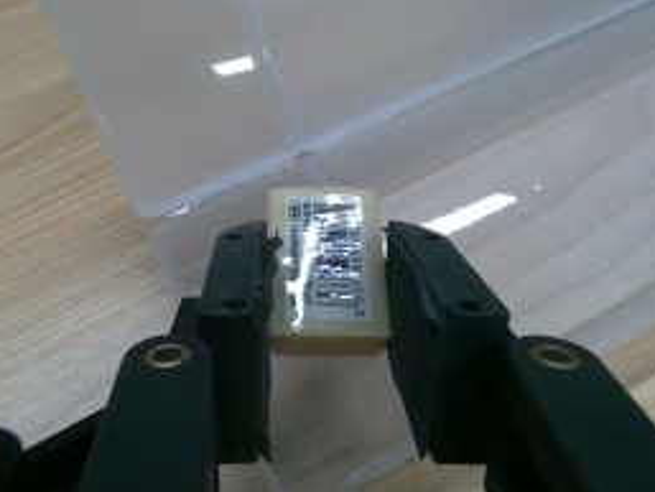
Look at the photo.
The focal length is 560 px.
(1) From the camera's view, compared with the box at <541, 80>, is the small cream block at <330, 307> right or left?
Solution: left
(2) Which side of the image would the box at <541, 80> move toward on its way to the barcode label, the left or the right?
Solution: left
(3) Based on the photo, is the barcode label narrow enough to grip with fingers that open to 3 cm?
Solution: yes
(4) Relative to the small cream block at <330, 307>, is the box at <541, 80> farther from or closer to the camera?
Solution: farther
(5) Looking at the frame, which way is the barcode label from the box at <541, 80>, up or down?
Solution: down
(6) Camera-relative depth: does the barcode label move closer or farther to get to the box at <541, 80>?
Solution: farther
